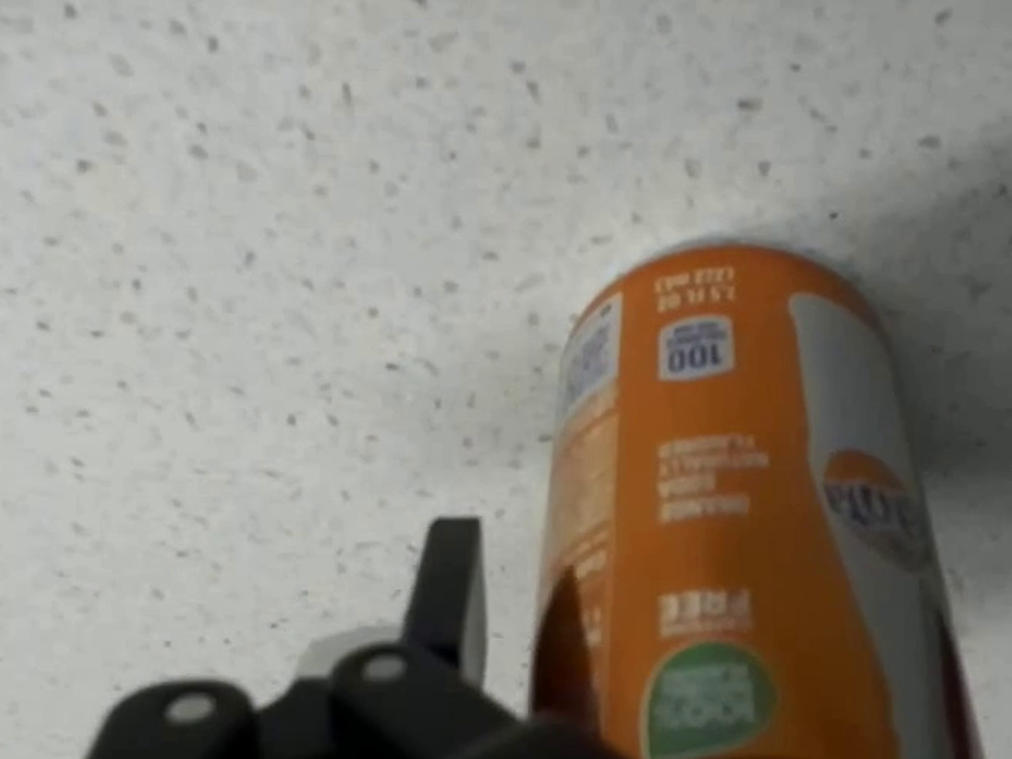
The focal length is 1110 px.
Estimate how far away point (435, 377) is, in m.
0.205
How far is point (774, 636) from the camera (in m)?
0.125
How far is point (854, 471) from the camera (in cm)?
14.7
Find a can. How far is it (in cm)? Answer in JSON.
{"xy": [745, 636], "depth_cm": 12.6}
